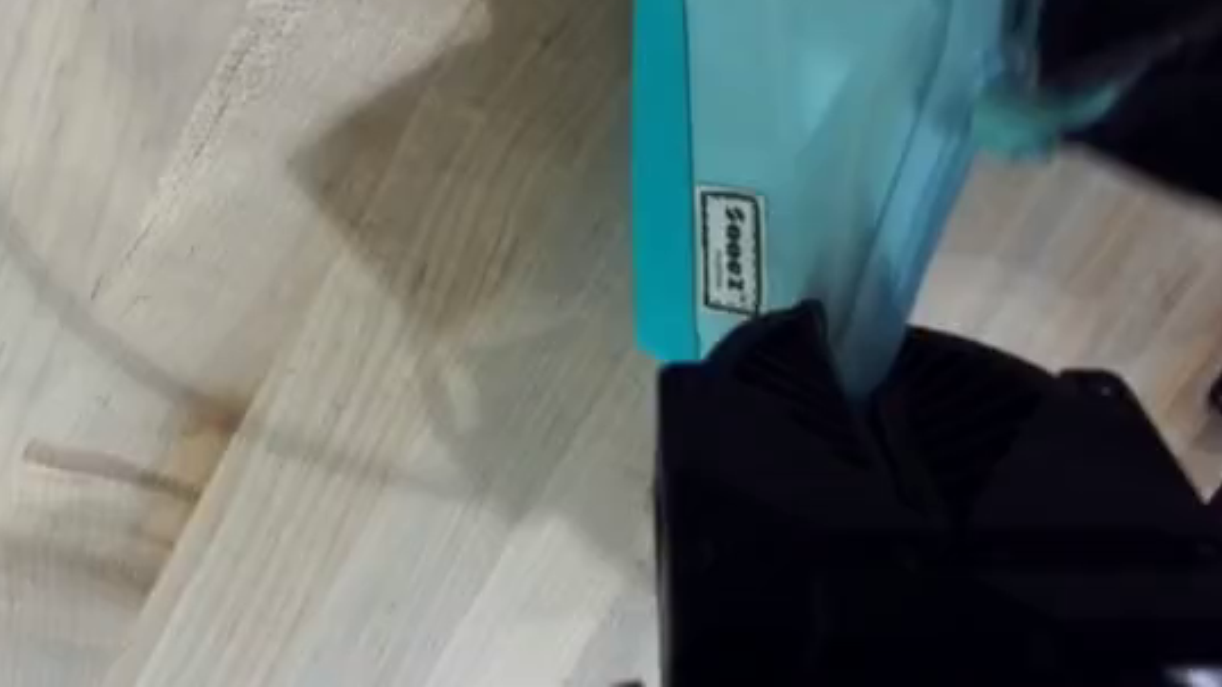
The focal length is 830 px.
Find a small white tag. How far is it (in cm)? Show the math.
Location: (729, 208)
Edge pixels: (730, 189), (730, 310)
Span in pixels = 310 - 189 = 121 px
True span ≈ 3.0 cm
Depth = focal length · true span / span in pixels = 830 · 3.0 / 121 = 20.6 cm
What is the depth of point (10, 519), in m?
0.23
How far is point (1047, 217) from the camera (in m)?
0.29
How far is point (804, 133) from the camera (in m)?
0.18
